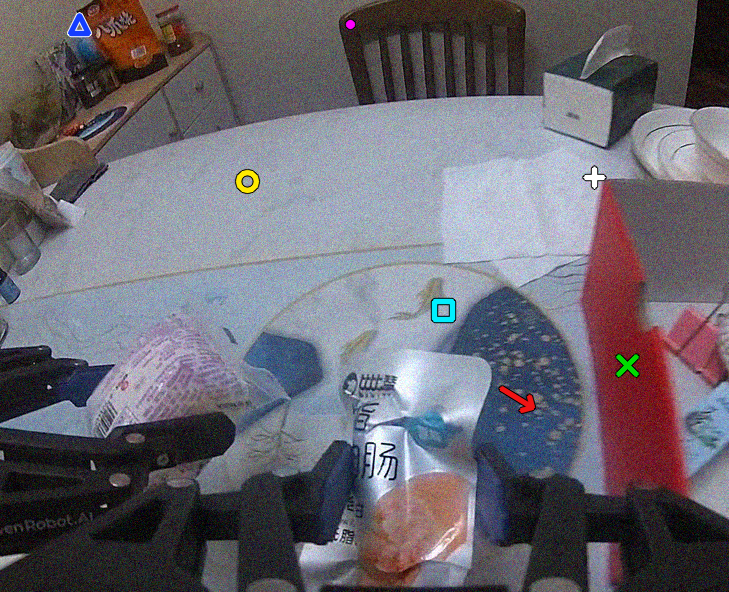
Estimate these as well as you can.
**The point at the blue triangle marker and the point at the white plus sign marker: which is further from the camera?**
point at the blue triangle marker

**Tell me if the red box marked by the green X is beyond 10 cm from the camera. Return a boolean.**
true

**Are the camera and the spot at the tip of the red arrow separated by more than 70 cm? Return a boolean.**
false

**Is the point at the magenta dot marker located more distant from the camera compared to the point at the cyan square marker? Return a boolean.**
true

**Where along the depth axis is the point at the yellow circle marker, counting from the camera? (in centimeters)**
54.6

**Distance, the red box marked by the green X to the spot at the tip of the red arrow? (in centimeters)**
8.1

